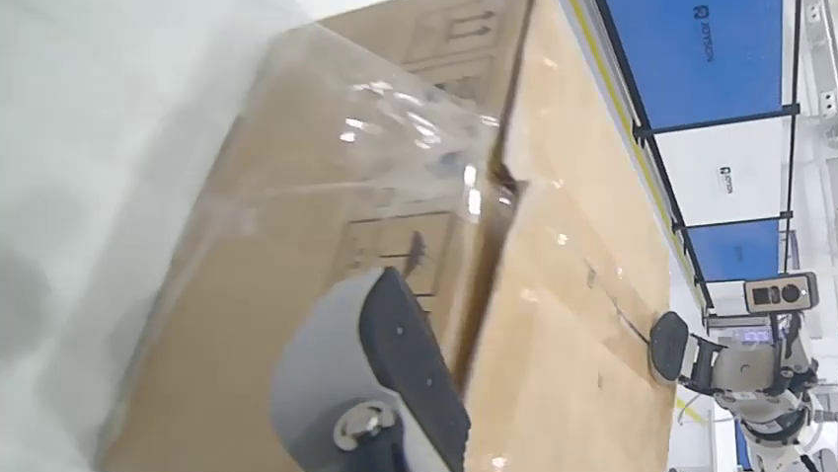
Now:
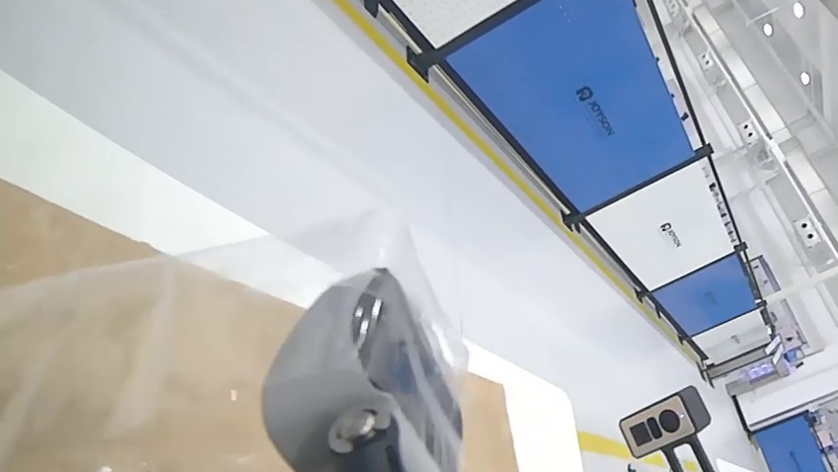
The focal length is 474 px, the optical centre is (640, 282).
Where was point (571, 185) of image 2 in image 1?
[653, 99]
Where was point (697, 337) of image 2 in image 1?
[711, 284]
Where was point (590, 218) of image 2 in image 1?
[658, 137]
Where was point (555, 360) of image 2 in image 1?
hidden
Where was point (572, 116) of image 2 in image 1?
[680, 30]
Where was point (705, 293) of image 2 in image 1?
[735, 247]
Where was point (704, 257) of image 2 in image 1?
[748, 212]
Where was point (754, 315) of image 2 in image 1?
hidden
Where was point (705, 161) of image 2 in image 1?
[788, 119]
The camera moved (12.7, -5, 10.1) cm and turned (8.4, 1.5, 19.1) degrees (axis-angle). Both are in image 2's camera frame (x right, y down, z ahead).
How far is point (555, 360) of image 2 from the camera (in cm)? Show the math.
Match in image 1: hidden, so can't triangulate
Estimated depth ≈ 233.1 cm
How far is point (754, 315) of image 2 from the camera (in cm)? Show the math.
Match in image 1: hidden, so can't triangulate
Estimated depth ≈ 504.7 cm
